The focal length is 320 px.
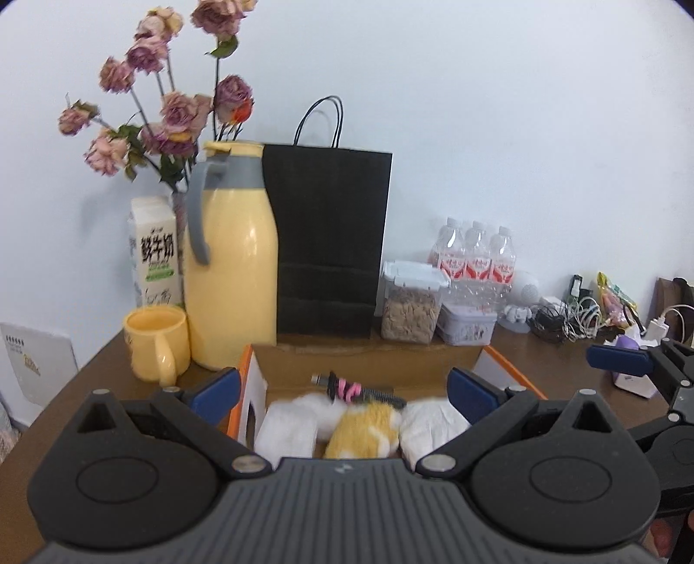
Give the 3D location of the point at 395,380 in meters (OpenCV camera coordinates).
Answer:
(0.069, 0.123, 0.426)

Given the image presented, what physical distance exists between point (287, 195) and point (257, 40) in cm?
35.8

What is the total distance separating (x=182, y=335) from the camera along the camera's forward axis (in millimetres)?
399

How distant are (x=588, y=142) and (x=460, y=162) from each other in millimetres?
410

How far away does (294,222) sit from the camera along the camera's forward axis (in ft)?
1.735

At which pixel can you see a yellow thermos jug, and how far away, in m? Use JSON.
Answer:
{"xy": [229, 268], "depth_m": 0.390}

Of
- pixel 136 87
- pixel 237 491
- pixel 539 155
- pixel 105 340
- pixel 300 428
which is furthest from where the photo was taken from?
pixel 105 340

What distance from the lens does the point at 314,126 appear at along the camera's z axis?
0.568 metres

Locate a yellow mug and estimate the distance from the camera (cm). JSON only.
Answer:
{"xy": [156, 340], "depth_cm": 35.0}

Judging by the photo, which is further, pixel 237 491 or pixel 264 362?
pixel 264 362

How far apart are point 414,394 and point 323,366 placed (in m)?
0.133

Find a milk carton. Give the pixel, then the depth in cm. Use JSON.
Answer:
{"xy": [154, 252], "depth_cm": 45.3}

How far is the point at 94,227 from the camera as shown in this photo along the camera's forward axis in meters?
0.586

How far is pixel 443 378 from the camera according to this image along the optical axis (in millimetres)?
438

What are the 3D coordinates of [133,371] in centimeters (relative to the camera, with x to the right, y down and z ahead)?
(-29.9, 11.6, 37.9)

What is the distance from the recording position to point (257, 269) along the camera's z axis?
416mm

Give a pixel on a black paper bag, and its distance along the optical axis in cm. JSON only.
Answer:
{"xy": [328, 243], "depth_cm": 53.7}

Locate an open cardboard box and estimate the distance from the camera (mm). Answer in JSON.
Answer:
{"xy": [364, 360], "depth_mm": 407}

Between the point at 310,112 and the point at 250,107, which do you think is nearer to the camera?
the point at 250,107

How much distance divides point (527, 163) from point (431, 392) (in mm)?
554

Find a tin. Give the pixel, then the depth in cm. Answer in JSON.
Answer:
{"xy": [466, 322], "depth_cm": 57.3}

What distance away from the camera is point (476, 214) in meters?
0.646

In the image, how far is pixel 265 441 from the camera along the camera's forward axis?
0.713 feet
